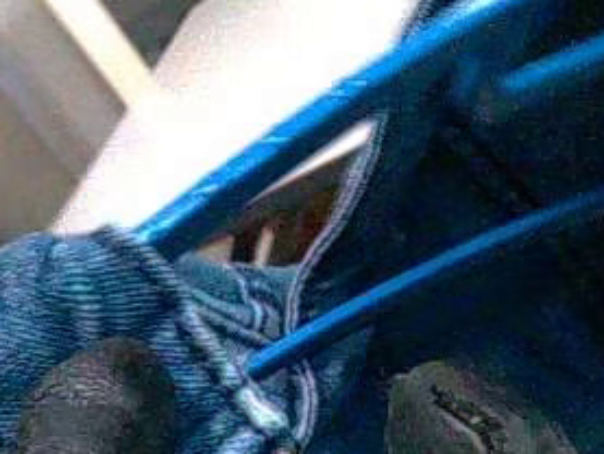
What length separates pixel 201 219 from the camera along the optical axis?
0.375 feet

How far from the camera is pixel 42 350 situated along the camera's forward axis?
0.349ft

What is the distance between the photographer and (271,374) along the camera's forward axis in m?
0.133

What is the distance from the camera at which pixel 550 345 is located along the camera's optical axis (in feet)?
0.613

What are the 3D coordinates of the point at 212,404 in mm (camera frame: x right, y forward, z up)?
(-11, 106, -22)

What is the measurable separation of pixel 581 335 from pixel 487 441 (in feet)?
0.384

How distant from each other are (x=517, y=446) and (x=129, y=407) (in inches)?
1.44

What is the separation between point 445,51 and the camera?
11.2cm

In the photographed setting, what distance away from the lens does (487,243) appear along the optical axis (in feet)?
0.489

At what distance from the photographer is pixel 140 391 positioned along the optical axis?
0.294ft

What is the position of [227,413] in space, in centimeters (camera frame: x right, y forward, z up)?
(-0.9, 10.6, -2.3)

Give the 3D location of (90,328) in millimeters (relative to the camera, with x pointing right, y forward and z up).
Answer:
(-26, 107, -13)

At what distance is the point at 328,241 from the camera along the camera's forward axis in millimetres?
148

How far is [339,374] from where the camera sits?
0.479ft
